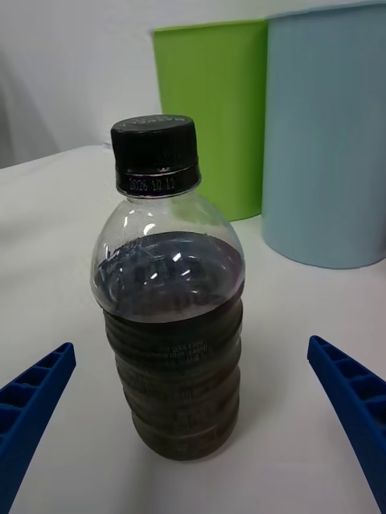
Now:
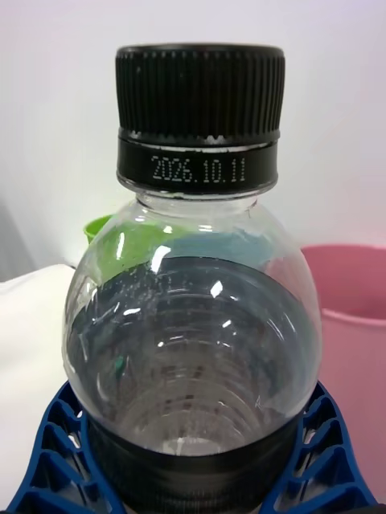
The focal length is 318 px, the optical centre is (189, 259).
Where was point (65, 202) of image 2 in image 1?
[97, 53]
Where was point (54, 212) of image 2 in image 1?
[82, 72]
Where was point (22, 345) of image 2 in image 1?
[64, 209]
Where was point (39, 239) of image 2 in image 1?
[64, 117]
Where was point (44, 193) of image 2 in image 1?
[69, 47]
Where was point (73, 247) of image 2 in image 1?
[107, 117]
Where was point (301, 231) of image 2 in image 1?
out of view
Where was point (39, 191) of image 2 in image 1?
[61, 47]
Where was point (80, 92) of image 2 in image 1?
out of view
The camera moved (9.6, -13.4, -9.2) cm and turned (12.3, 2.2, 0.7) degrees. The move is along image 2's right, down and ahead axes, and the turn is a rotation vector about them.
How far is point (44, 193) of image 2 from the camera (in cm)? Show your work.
Same point in image 1: (69, 47)
Lens distortion: too large to triangulate
Depth: about 88.5 cm
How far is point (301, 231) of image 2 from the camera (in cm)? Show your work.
Same point in image 1: out of view, so can't triangulate
Depth: about 40.6 cm
